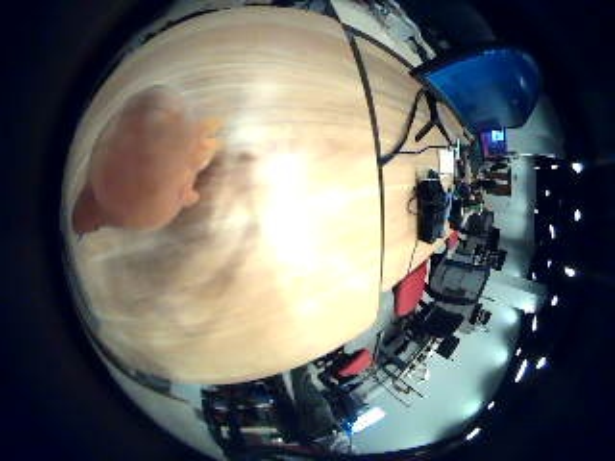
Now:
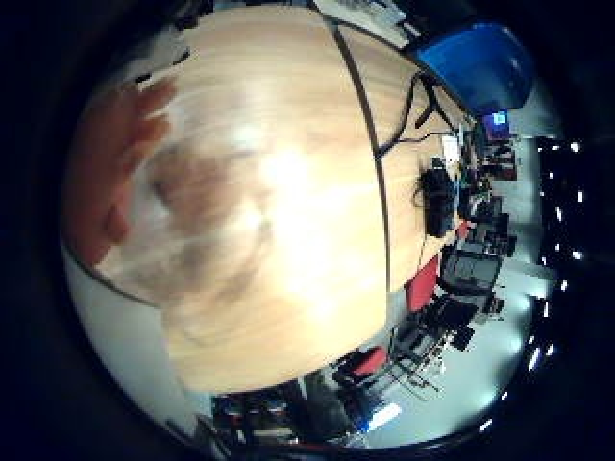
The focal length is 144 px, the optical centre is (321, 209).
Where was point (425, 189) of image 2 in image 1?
[419, 197]
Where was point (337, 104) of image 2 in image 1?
[349, 116]
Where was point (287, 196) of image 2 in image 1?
[301, 193]
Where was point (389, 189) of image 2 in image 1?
[386, 194]
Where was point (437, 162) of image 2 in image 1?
[432, 173]
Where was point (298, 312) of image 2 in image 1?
[299, 300]
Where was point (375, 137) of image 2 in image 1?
[379, 146]
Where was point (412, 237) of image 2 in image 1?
[404, 241]
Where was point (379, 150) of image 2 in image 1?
[381, 159]
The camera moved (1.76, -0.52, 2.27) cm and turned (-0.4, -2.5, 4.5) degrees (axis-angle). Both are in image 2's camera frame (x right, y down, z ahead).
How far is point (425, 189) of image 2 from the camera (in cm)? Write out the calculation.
Match in image 1: (419, 197)
Lens distortion: too large to triangulate
Depth by eye ≈ 33.1 cm
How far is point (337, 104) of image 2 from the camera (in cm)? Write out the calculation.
Match in image 1: (349, 116)
Lens distortion: too large to triangulate
Depth by eye ≈ 16.3 cm
